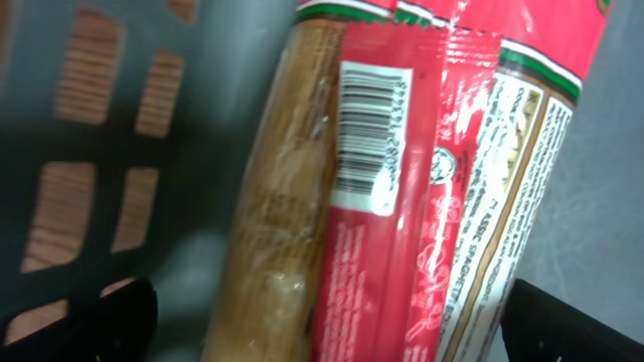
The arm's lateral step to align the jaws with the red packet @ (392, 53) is 15 mm right.
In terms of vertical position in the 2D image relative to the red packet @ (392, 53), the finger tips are further down.
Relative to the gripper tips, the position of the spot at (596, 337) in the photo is lower.
